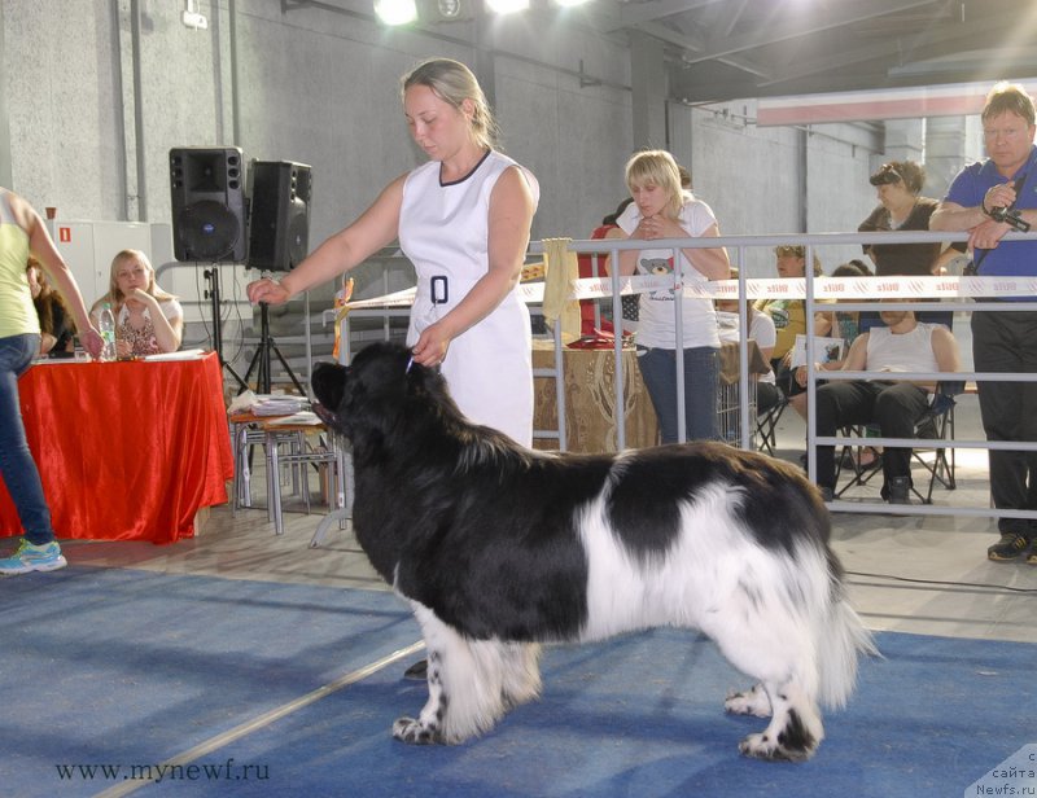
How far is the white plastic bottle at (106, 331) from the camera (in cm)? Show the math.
Edges: (105, 302), (107, 361)
Actual span ≈ 29.9 cm
Apparent span = √((107 − 105)² + (361 − 302)²) = 59 px
Focal length ≈ 1130 px
Depth = focal length × actual span / apparent span = 1130 × 29.9 / 59 = 572.7 cm
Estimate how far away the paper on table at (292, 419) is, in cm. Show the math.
Edges: (268, 422), (322, 422)
Actual span ≈ 28.3 cm
Apparent span = 322 − 268 = 54 px
Depth = focal length × actual span / apparent span = 1130 × 28.3 / 54 = 592.2 cm
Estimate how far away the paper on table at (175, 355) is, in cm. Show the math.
Edges: (144, 358), (205, 353)
Actual span ≈ 30.7 cm
Apparent span = √((205 − 144)² + (358 − 353)²) = 61 px
Depth = focal length × actual span / apparent span = 1130 × 30.7 / 61 = 568.7 cm
